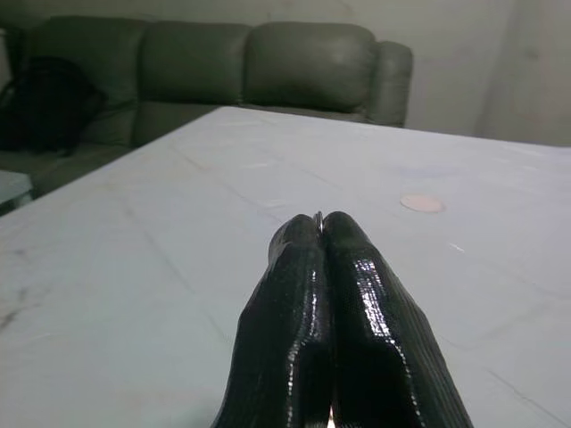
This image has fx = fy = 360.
[request] If you measured straight from the surface at [119, 336] to the surface at [437, 138] with a ruler, what would you get, in inches?
[reply] 32.7
[request] What is the distance between the camera and the surface at [409, 227], in inches?
[reply] 13.8
[request] how far is it the surface at [381, 259] to the surface at [409, 227]
Report lengths in inches.
[reply] 11.6
[request] how far between the surface at [232, 211] and the surface at [111, 185]
Report lengths in inches.
[reply] 5.8
[request] How far is the surface at [111, 185] from where the picture was taken, in inches?
[reply] 15.7
[request] What depth would a depth sensor at the camera report for the surface at [437, 138], in inches?
[reply] 33.8
